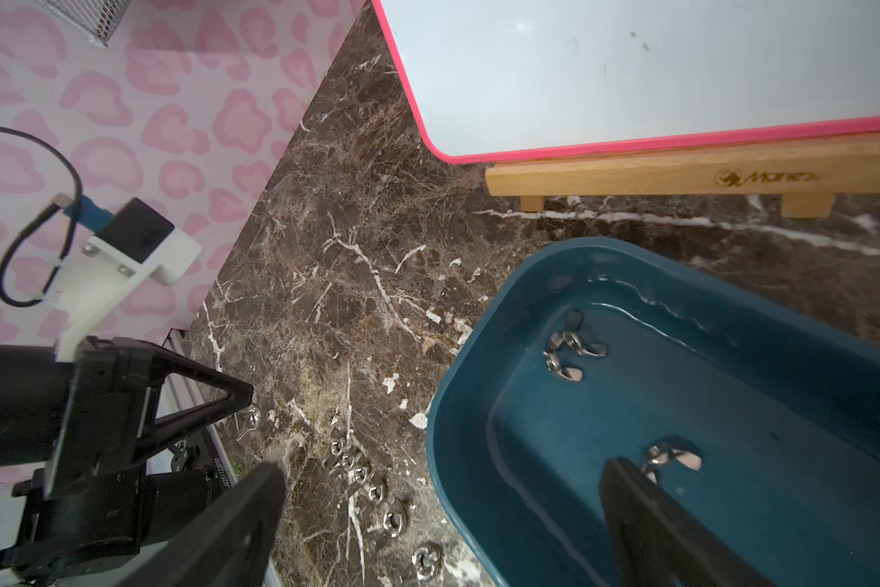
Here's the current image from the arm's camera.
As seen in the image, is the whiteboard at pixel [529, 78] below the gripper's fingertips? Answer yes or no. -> no
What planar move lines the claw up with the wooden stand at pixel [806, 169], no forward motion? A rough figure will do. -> right by 6 inches, up by 3 inches
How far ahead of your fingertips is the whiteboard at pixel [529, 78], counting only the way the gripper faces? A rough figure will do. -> 7 inches
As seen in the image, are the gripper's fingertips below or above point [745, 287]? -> below
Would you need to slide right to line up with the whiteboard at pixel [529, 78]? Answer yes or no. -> yes
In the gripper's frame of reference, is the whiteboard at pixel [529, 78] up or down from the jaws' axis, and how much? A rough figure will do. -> up by 4 inches
